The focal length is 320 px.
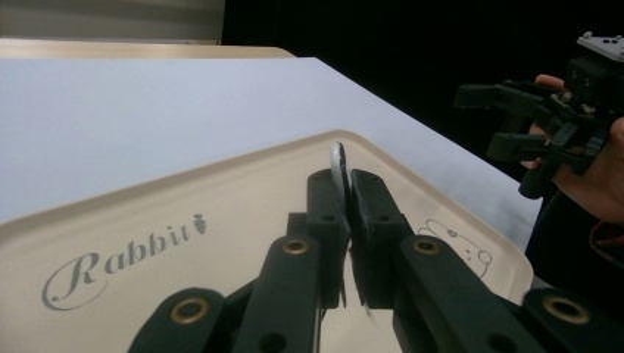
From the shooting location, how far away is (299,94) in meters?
0.498

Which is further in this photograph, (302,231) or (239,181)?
(239,181)

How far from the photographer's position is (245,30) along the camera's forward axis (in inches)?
54.55

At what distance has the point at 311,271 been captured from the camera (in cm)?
6.4

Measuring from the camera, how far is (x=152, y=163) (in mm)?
275

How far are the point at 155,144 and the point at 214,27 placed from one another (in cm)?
157.7

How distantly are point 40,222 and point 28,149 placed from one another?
0.285 ft

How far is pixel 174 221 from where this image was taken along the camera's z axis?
0.764 ft

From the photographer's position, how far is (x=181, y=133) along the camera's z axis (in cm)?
32.3

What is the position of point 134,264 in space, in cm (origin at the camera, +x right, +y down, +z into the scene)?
(-11.1, 5.4, 19.8)

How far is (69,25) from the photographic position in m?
1.206

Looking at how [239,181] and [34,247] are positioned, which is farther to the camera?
[239,181]

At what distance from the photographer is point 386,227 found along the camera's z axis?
0.077 m

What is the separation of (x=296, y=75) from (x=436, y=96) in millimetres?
709

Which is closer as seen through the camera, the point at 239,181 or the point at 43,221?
the point at 43,221

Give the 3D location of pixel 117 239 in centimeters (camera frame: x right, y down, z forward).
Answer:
(-12.7, 4.1, 20.7)

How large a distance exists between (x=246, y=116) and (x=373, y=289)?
0.340m
